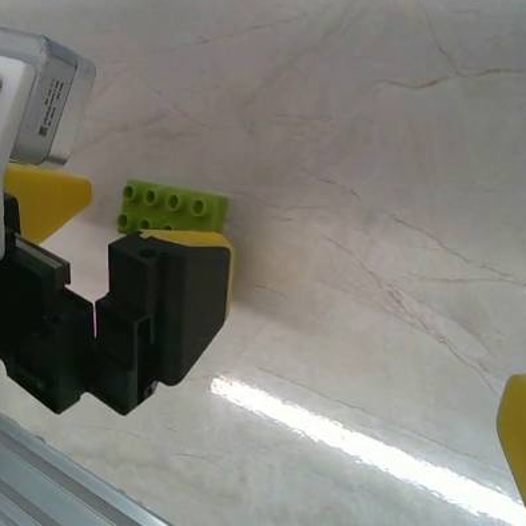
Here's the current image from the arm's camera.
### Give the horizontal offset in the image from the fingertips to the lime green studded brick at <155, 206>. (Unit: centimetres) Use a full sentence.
The off-center distance of the lime green studded brick at <155, 206> from the gripper centerline is 4.1cm to the left.

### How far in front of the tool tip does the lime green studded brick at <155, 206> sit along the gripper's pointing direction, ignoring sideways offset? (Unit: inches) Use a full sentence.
To be level with the lime green studded brick at <155, 206>, the gripper must still advance 7.3in.

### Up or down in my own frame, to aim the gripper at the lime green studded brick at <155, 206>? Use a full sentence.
For pointing at the lime green studded brick at <155, 206>, the required vertical shift in gripper coordinates is down.

